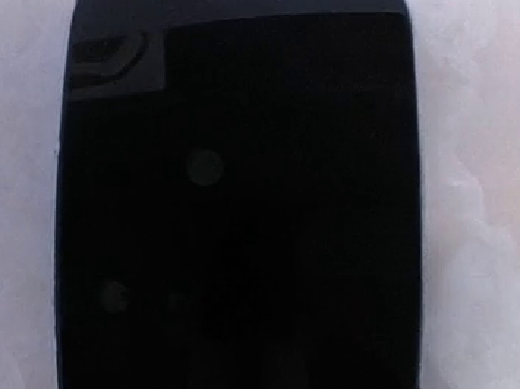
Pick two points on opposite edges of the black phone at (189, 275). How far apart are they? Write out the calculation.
Physical span ~ 7.0 cm
Opposite edges: (56, 275), (421, 275)
Span in the image = 421 - 56 = 365 px
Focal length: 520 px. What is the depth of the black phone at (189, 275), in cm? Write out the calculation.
Depth = focal length * physical span / span in the image = 520 * 7.0 / 365 = 10.0 cm
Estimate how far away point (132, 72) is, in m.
0.096
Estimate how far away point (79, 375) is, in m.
0.093
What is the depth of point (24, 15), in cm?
10.6
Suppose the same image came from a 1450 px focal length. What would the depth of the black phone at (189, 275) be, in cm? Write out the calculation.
Depth = focal length * physical span / span in the image = 1450 * 7.0 / 365 = 27.8 cm
